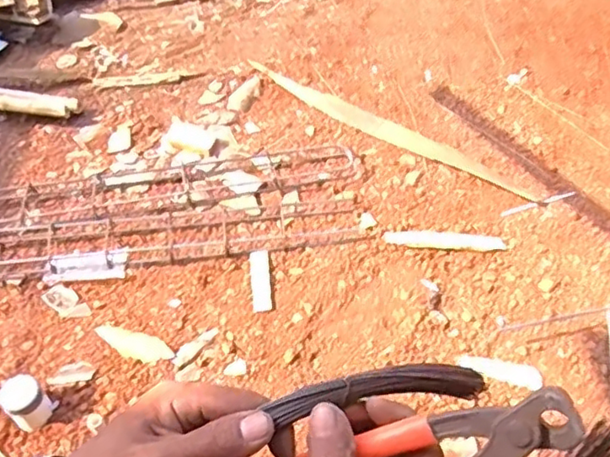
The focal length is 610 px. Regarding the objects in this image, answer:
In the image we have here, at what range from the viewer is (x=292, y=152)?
218.8 centimetres

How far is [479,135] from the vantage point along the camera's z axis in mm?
2220

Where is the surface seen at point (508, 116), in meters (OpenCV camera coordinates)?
(0.756, -0.416, 2.284)

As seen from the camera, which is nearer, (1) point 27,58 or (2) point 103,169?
(2) point 103,169

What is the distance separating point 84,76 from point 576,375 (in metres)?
2.100

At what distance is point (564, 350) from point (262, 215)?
0.975 meters

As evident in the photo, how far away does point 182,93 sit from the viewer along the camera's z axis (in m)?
2.426

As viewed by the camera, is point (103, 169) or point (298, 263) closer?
point (298, 263)

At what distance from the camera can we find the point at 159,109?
2.366 meters

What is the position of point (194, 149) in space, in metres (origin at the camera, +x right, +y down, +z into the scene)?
(-0.400, -0.285, 2.196)

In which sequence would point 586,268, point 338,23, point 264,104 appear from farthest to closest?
point 338,23, point 264,104, point 586,268

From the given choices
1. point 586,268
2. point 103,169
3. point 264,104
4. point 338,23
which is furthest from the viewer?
point 338,23

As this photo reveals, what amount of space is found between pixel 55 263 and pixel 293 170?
32.73 inches

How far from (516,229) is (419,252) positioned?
325 mm

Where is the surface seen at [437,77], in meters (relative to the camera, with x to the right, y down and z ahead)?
(0.524, -0.596, 2.429)

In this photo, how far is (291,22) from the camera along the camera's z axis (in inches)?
106.16

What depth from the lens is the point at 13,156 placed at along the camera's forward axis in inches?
86.90

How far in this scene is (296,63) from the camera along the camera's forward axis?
2.526 metres

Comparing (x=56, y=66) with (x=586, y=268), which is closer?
(x=586, y=268)

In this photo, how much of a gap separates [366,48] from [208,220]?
110.5 centimetres

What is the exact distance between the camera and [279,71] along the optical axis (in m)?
2.514

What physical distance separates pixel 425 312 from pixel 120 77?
159.3 centimetres

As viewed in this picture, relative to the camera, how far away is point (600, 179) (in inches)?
80.80
